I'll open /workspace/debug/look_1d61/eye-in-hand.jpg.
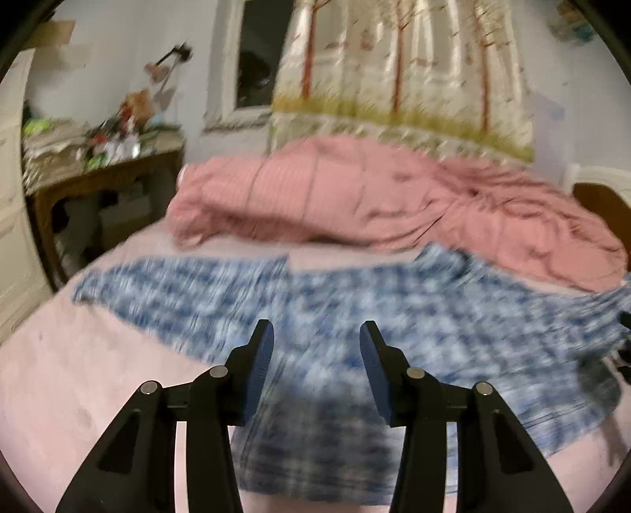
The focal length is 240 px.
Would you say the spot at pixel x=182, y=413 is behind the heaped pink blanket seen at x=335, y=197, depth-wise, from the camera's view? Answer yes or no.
no

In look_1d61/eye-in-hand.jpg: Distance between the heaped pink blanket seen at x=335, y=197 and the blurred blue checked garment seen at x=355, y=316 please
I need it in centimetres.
25.8 cm

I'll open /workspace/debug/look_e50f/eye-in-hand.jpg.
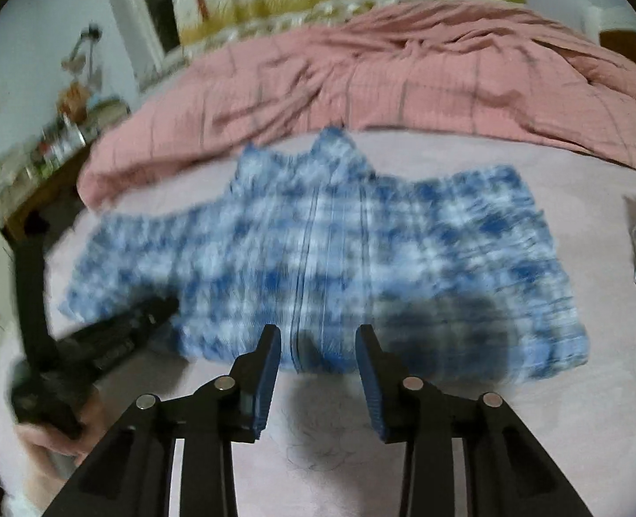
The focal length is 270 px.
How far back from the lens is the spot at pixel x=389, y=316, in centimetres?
15.2 cm

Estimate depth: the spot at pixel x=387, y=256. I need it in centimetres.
18.9 cm

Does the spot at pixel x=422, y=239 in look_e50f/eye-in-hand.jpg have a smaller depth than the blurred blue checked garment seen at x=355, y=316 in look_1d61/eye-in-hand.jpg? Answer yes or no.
yes

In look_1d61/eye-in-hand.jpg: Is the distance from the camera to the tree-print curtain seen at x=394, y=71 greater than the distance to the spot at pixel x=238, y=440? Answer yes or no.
yes

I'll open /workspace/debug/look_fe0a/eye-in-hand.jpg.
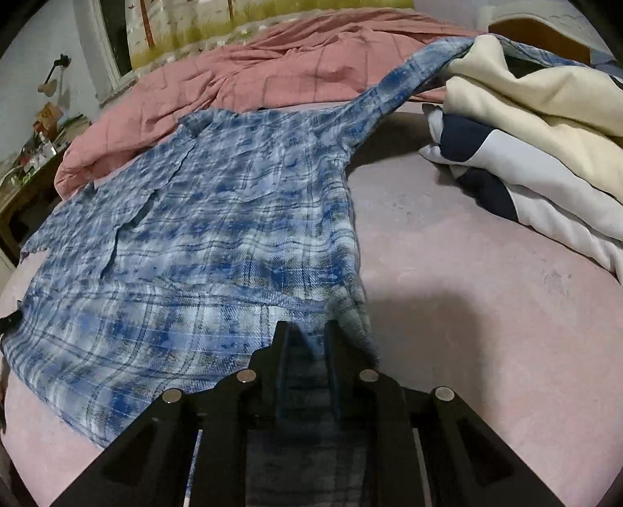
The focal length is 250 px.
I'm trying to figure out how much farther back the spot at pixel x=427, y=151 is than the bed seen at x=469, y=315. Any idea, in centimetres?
12.4 cm

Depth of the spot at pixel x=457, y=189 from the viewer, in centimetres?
19.7 cm

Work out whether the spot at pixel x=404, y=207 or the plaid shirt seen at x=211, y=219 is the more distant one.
the plaid shirt seen at x=211, y=219

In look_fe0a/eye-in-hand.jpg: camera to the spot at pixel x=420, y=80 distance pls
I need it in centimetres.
16.9 cm

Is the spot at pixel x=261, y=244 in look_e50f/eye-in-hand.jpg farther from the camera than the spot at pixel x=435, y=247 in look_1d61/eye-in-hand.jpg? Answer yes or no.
no

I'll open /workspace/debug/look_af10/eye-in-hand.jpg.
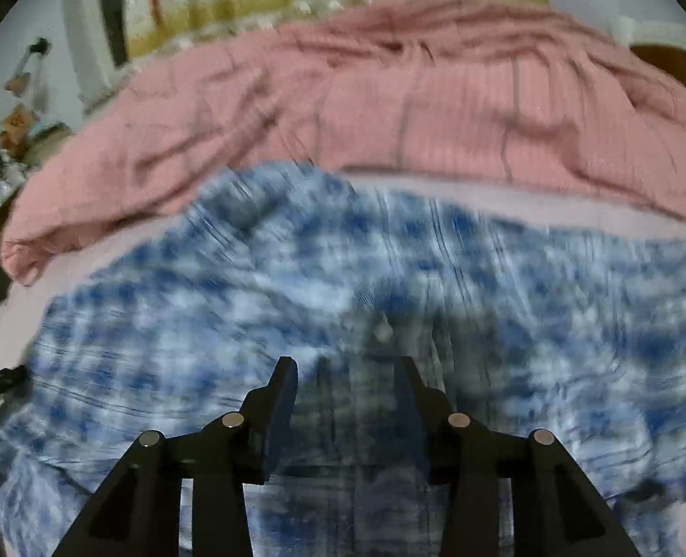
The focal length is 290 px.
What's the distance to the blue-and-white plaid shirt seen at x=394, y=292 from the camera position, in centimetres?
18.4 cm

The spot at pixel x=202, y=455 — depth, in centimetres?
6.0 cm

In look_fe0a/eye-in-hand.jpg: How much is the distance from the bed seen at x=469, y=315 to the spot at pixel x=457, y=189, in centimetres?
13.4 cm

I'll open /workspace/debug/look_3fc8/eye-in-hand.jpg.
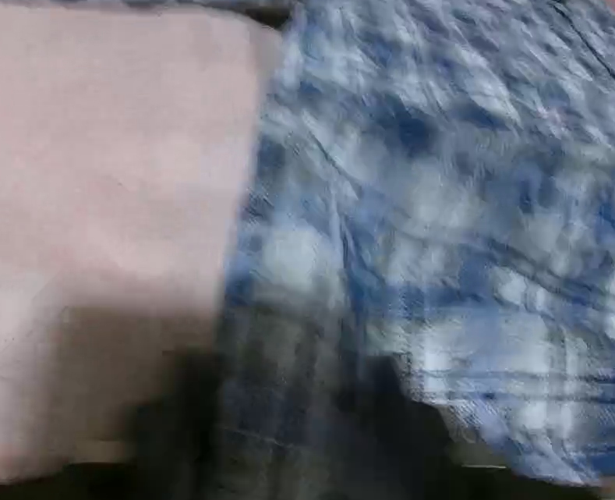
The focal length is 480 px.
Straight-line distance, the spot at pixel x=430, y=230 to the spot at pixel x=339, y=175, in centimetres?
3.8 cm

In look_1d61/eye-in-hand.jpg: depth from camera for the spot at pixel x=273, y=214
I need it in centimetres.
46.3 cm

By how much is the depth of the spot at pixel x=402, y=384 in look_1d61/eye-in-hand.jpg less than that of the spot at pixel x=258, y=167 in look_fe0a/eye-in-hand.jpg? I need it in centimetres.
22.4 cm

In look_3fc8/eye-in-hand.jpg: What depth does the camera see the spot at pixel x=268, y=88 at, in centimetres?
20.2 cm

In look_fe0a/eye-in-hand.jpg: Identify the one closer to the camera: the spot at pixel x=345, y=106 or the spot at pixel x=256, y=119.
the spot at pixel x=345, y=106

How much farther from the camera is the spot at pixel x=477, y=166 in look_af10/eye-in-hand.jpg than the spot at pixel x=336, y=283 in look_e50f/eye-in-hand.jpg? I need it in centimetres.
8.5 cm

